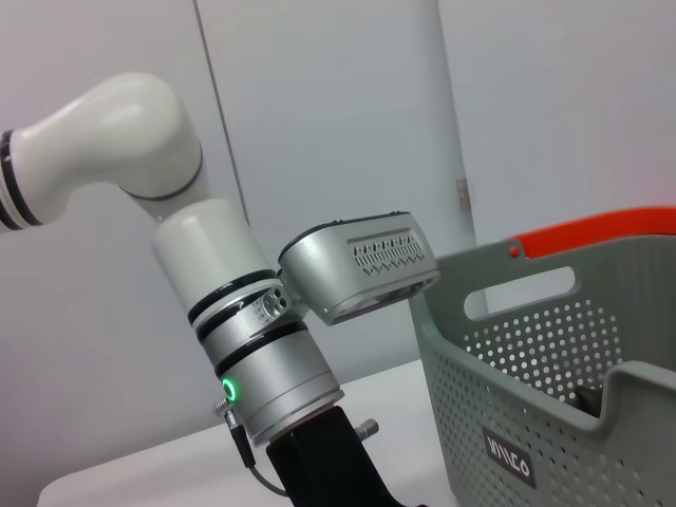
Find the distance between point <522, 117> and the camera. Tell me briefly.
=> It's 81.3 cm away.
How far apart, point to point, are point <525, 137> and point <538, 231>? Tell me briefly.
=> Just about 28.2 cm.
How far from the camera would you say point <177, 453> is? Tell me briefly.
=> I'd estimate 74.1 cm.
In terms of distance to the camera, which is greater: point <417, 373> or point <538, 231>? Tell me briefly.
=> That would be point <417, 373>.
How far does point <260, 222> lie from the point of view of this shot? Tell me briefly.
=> It's about 80.2 cm away.
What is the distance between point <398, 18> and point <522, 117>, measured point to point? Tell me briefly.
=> Around 19.8 cm, point to point.
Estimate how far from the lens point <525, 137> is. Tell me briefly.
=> Depth: 82.0 cm.
